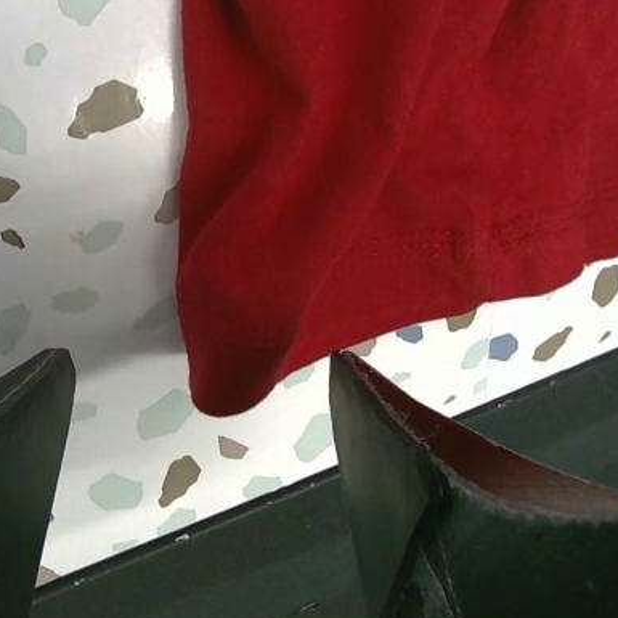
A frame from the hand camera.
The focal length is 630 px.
The side of the gripper that the crimson cloth at pixel 459,77 is on is the right.
The camera sees the crimson cloth at pixel 459,77 at a depth of 0.165 meters.
